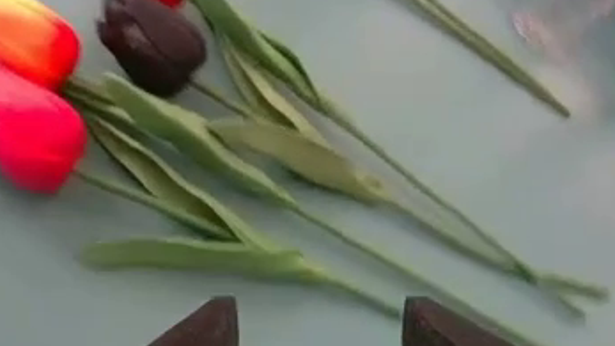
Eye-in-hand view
Is the red tulip at (x=16, y=121) positioned to the left of the end effector? Reply YES or NO.
YES

Which horizontal direction in the frame leads the dark tulip at (x=155, y=43) to the red tulip at (x=16, y=121)?
left

State whether the orange tulip at (x=16, y=34) lies to the right or left of the dark tulip at (x=155, y=43) as seen in the image.
left

In image coordinates, must the red tulip at (x=16, y=121) move up or down to reach the orange tulip at (x=16, y=34)?
up

